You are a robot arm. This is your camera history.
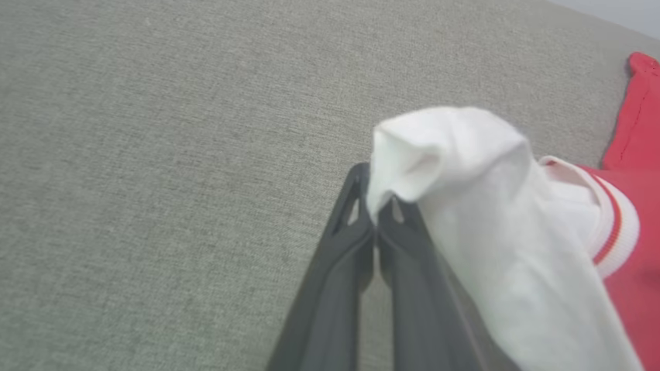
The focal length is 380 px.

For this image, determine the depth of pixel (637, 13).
0.519 m.
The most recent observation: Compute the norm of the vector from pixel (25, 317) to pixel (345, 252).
0.146 m.
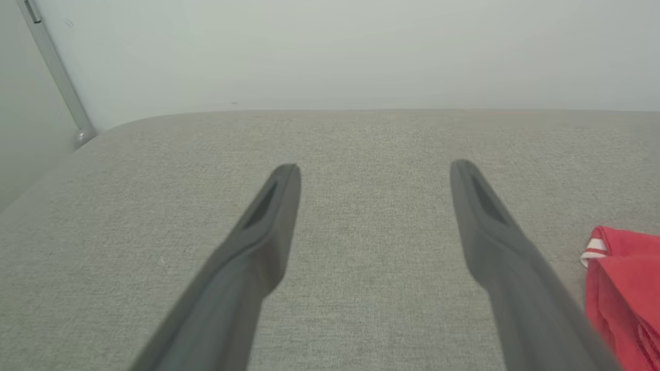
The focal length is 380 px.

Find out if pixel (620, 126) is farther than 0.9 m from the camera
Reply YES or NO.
NO.
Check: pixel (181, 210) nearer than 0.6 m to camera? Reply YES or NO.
YES.
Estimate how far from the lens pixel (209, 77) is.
0.689 m.
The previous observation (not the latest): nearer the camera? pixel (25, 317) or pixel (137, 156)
Pixel (25, 317).
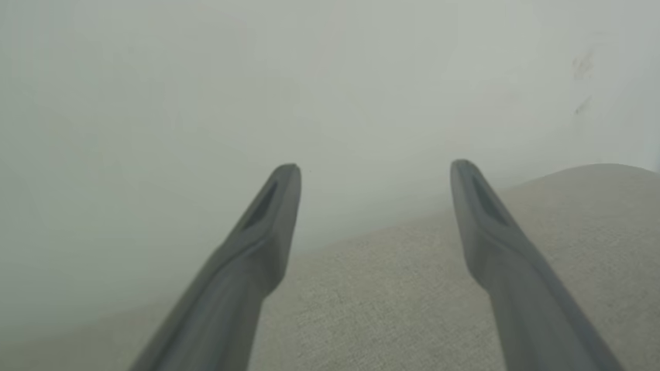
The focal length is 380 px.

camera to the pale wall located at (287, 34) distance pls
0.422 m.
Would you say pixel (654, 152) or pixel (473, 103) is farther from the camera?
Pixel (654, 152).
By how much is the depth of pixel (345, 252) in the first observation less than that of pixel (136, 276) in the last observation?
0.396 m.
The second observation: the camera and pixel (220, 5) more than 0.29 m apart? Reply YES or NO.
YES.
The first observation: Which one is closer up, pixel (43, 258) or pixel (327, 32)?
Pixel (43, 258).
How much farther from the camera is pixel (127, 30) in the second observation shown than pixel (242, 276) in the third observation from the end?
0.482 m.
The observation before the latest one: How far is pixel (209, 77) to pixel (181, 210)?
0.403 m.
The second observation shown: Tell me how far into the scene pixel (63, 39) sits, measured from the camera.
0.683 m.
